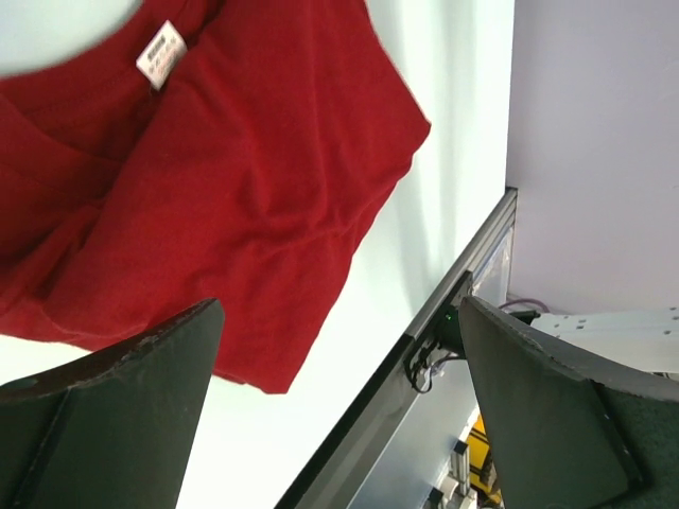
the point at (x=363, y=208) z-depth	323 millimeters.
the point at (x=88, y=152)-the point at (x=282, y=155) closer to camera	The point at (x=88, y=152).
front-most of the point at (x=44, y=191), the point at (x=171, y=371)	The point at (x=171, y=371).
